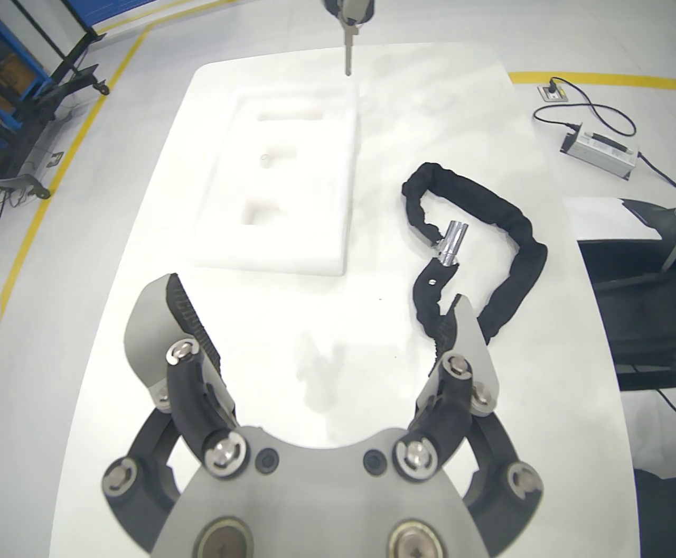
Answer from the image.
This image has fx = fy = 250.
Q1. What distance separates the key at (348, 54) from the point at (144, 30) (centimeters)? Number only.
A1. 324.1

Q2. Depth estimate for the point at (144, 30), please. (in centimeters) Number only.
A2. 209.1

Q3. Quick one: depth of the key at (348, 54) (centimeters)? Number only.
A3. 26.5

Q4. Which is nearer in depth, the point at (349, 349) or the point at (252, 19)?
A4. point at (349, 349)

Q5. How much deeper does the point at (135, 35) sit in the image than the point at (513, 244) (centimeters)? Number only.
A5. 179.2

Q6. hey which is further back, the point at (535, 309) or the point at (559, 166)
A6. point at (559, 166)

Q7. What is the Euclidean distance between the point at (252, 19) and the point at (135, 35) (centimeters)? Number only.
A7. 124.5

